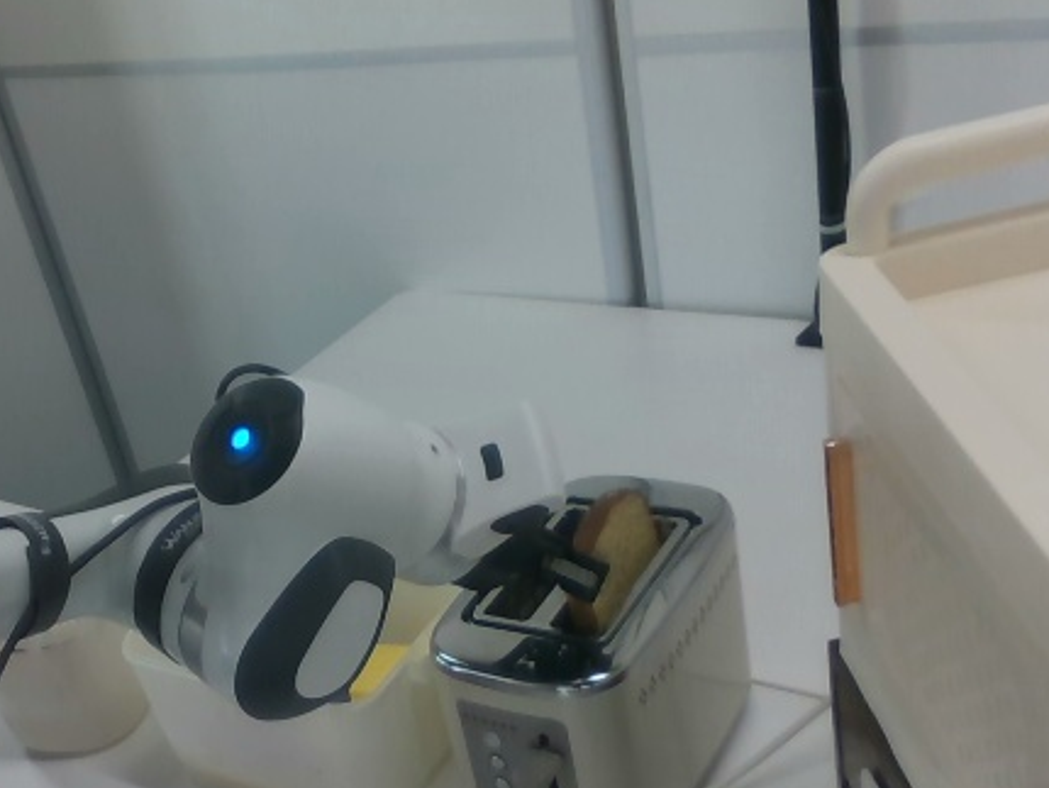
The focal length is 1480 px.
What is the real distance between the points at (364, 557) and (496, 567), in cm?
13.6
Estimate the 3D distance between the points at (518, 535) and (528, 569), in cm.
3.1
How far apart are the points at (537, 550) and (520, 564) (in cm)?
1.5
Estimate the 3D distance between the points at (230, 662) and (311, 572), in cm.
6.3
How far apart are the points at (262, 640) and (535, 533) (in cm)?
21.7
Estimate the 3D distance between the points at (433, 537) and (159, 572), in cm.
15.0
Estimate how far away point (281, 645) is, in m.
0.755
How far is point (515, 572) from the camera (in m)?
0.895
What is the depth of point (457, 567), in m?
0.845
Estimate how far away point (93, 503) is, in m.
0.822
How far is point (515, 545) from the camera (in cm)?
88.1
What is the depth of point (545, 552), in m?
0.906
